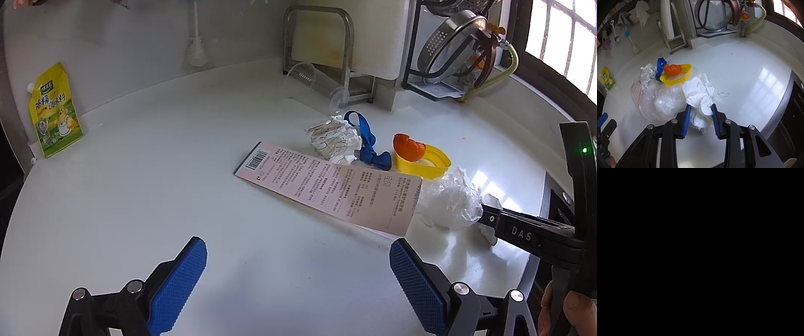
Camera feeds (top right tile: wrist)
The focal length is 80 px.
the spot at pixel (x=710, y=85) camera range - 147 mm
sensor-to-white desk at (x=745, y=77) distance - 163 mm
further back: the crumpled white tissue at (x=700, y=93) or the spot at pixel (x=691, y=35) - the spot at pixel (x=691, y=35)
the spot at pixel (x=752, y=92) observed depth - 138 mm
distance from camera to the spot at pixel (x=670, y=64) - 247 mm
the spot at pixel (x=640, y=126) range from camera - 129 mm
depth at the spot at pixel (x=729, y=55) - 224 mm
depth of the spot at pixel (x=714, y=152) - 90 mm
